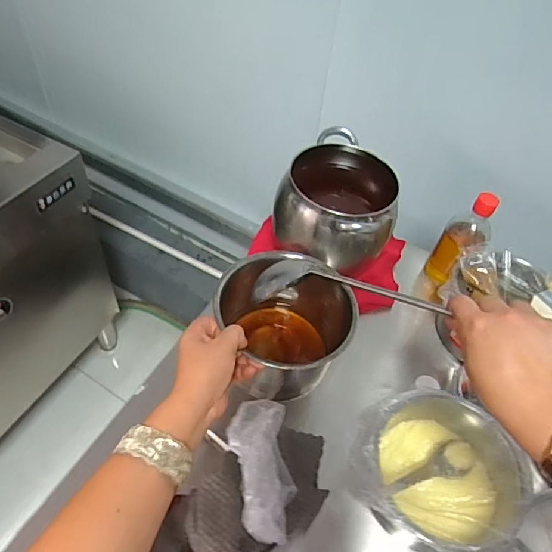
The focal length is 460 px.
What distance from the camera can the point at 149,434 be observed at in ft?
1.224

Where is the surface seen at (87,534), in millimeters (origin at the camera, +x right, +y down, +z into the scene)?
(-127, 174, 310)

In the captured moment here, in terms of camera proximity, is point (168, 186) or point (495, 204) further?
point (168, 186)

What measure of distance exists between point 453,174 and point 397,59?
30.8cm

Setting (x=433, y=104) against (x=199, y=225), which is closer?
(x=433, y=104)

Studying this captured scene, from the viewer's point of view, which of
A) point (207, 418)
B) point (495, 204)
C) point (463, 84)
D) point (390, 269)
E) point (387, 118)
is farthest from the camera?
point (387, 118)

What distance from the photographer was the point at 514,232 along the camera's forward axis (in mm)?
1020

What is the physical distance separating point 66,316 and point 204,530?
0.861 meters

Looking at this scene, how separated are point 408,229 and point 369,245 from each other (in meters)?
0.599

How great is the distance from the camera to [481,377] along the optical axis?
13.78 inches

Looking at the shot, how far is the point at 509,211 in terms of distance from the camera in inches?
40.41

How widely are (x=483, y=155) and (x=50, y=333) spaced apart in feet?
3.715

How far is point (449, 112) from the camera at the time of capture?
1.073 metres

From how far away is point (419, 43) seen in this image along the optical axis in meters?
1.082

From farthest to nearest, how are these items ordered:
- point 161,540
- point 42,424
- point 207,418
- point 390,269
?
1. point 42,424
2. point 390,269
3. point 161,540
4. point 207,418

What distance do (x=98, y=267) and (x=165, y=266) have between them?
29.2 centimetres

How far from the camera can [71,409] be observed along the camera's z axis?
1402 millimetres

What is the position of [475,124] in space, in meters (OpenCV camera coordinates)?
(0.453, -0.343, 1.045)

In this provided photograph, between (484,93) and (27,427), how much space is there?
148.0 centimetres

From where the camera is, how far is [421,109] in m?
1.116

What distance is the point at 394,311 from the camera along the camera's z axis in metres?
0.752

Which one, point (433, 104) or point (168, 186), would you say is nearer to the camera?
point (433, 104)

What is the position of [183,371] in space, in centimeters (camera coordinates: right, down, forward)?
(-8.5, 8.8, 42.6)
